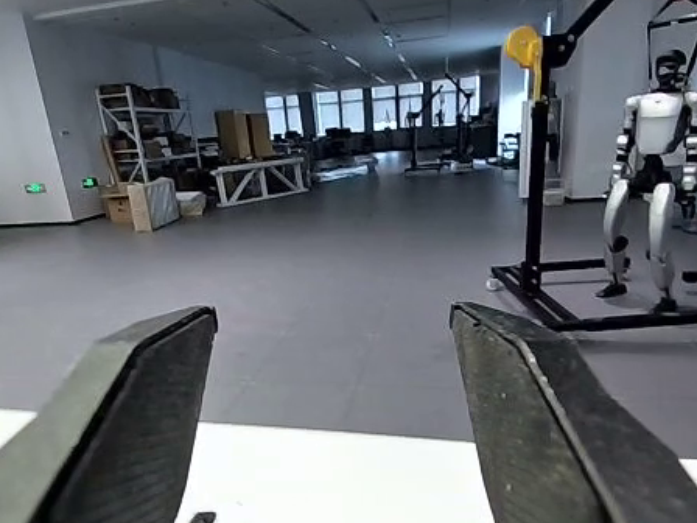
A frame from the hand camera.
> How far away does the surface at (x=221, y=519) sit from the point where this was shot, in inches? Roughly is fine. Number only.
16
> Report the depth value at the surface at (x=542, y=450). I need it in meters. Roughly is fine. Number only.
0.06
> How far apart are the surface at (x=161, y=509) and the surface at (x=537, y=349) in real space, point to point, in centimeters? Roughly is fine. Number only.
6
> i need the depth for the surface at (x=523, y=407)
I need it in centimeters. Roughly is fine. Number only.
7
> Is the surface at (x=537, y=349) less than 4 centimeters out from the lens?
No.
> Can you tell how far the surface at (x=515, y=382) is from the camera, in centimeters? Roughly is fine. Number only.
7
